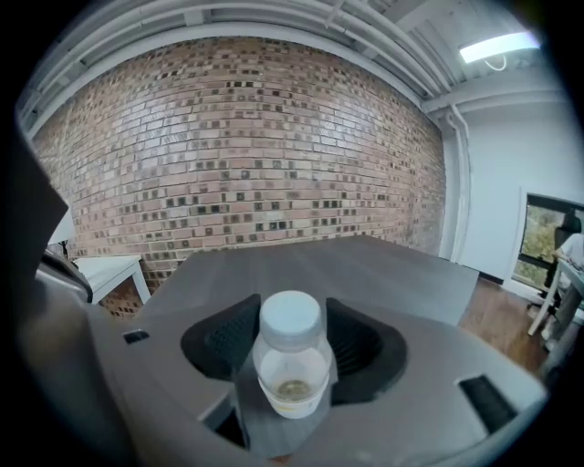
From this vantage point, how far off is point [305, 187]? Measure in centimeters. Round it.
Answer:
The camera is 81 centimeters from point [305, 187].
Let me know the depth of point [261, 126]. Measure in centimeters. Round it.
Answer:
It's about 66 centimeters away.
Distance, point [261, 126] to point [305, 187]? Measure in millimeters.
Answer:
Best guess: 444 millimeters.
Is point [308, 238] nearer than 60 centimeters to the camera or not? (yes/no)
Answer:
No
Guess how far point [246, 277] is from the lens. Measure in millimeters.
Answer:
That's 455 millimeters.
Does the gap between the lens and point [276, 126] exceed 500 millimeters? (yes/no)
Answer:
Yes
